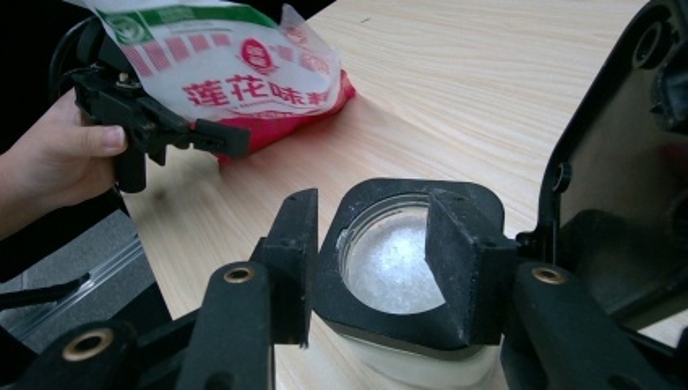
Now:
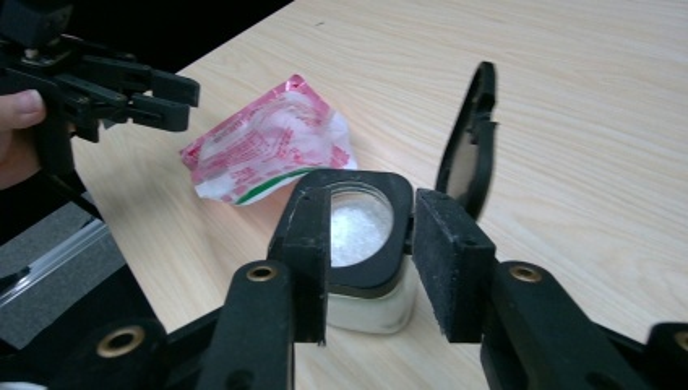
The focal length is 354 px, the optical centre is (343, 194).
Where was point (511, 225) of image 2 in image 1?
hidden
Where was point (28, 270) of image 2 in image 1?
[88, 276]
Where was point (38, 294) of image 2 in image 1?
[96, 300]
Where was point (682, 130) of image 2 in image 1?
out of view
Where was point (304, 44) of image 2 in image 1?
[348, 42]
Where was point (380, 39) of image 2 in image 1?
[434, 31]
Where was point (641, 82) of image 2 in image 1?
out of view
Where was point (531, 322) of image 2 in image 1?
on the gripper
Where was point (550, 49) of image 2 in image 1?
hidden
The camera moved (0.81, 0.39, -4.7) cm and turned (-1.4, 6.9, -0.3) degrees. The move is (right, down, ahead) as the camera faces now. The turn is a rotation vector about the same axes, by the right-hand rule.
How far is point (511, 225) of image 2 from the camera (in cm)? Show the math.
Same point in image 1: hidden, so can't triangulate
Depth: about 26.2 cm
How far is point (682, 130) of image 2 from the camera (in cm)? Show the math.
Same point in image 1: out of view, so can't triangulate
Depth: about 28.1 cm
